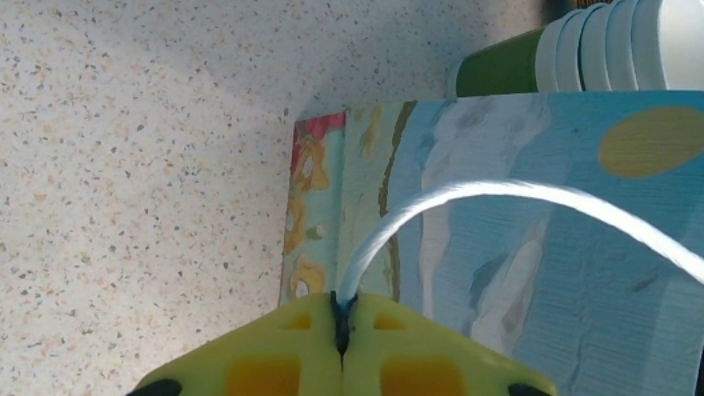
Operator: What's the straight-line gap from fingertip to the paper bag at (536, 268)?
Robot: 9.8 cm.
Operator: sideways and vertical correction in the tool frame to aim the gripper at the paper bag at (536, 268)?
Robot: 6.2 cm to the right / 4.2 cm down.
